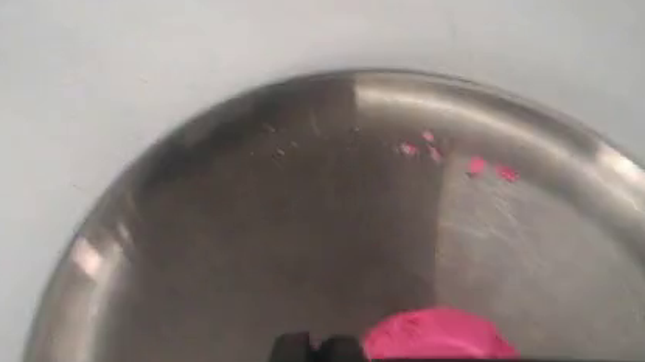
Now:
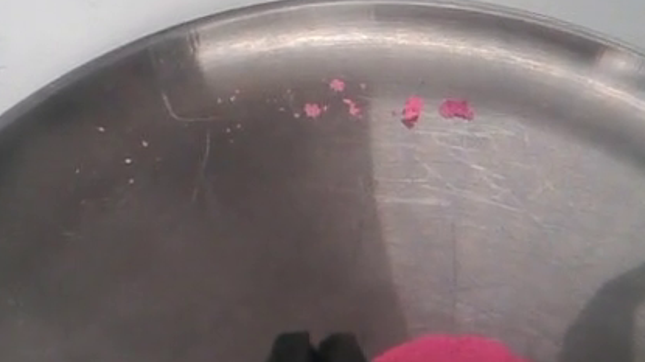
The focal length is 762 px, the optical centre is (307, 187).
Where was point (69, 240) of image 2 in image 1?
[236, 195]
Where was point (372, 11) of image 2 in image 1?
[466, 92]
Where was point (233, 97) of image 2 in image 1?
[357, 128]
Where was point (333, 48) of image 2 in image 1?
[432, 111]
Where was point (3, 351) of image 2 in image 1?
[188, 252]
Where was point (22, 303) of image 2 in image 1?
[203, 226]
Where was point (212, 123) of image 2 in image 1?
[339, 142]
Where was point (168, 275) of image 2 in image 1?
[292, 233]
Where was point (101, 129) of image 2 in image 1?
[269, 130]
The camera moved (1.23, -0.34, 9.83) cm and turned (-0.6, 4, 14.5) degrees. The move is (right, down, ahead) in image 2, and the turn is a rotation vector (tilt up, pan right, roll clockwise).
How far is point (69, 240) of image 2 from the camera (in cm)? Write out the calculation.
In image 1: (236, 195)
Lens distortion: small
Without the rotation = (236, 195) rotated by (0.6, -4, -14.5) degrees = (186, 212)
Shift in x = 186 - 69 = 117 px
Pixels from centre = 186 - 307 = -121 px
Depth = (focal length * move right - pixels from centre * move ahead) / shift = (762 * 1.23 - (-121) * 9.83) / 117 = (937.26 - (-1189.43)) / 117 = 2126.69 / 117 = 18.2 cm
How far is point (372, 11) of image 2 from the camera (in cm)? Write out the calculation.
In image 1: (466, 92)
Lens distortion: small
Without the rotation = (466, 92) rotated by (0.6, -4, -14.5) degrees = (383, 55)
Shift in y = 55 - 11 = 44 px
Pixels from centre = 55 - 187 = -132 px
Depth = (focal length * move down - pixels from centre * move ahead) / shift = (762 * (-0.34) - (-132) * 9.83) / 44 = (-259.08 - (-1297.56)) / 44 = 1038.48 / 44 = 23.6 cm
